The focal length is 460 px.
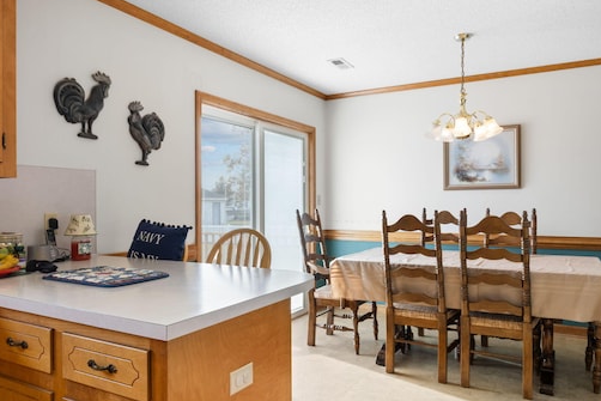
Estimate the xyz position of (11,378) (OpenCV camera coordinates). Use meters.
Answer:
(-0.96, 0.59, 1.48)

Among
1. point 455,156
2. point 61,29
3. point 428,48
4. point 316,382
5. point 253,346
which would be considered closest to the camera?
point 253,346

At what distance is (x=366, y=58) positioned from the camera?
404 cm

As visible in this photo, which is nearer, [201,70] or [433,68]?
[201,70]

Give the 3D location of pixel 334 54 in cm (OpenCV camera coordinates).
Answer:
(29, -124, 395)

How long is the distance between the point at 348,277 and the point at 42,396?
7.84 ft

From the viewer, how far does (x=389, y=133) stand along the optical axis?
5.06 m

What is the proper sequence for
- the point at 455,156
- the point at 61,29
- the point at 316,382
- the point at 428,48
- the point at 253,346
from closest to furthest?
the point at 253,346 → the point at 61,29 → the point at 316,382 → the point at 428,48 → the point at 455,156

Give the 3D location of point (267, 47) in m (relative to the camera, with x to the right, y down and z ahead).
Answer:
(-0.27, -1.24, 3.74)

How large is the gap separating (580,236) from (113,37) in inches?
164

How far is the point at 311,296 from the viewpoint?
3681 mm

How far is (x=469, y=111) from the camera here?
4.69 metres

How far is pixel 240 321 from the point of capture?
4.46 feet

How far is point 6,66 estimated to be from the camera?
1.97m

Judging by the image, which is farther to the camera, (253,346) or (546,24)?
(546,24)

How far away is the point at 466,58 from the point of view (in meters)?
4.08

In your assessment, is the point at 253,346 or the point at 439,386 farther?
the point at 439,386

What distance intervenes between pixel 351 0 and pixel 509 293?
2.09 m

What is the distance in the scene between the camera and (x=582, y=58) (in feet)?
13.4

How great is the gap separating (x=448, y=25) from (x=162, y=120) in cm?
213

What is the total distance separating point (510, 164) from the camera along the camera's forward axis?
4486 mm

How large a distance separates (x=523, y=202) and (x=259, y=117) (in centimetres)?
267

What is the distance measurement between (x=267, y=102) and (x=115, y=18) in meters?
1.72
